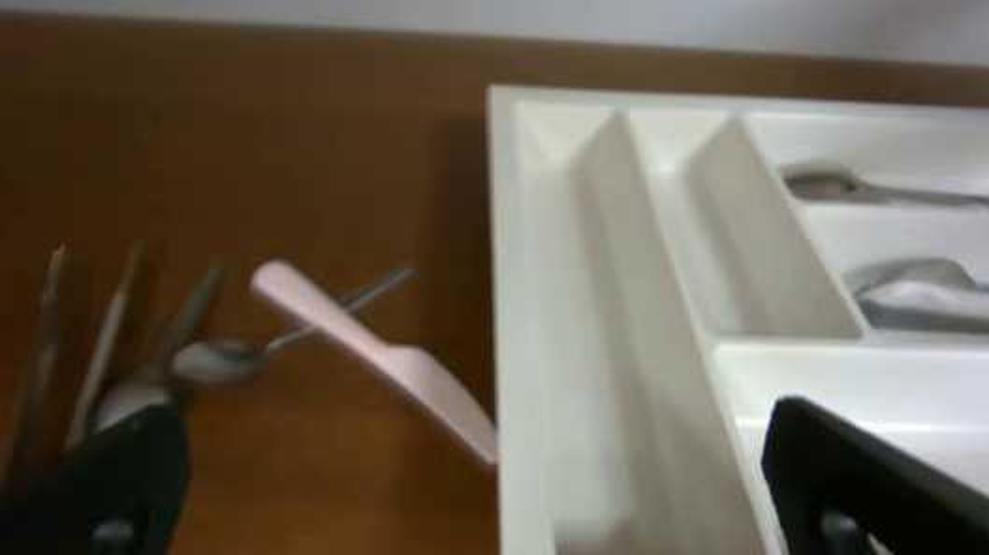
Query: To get my fingers lined up with the metal spoon @ (941, 271), which way and how far do I move sideways? Answer in metres. Roughly is fine. Count right as positive.
Result: 0.29
Query: Forward distance along the gripper's pointing direction, fingertips to the metal spoon @ (941, 271)? Answer in metres. Roughly is fine.
Result: 0.25
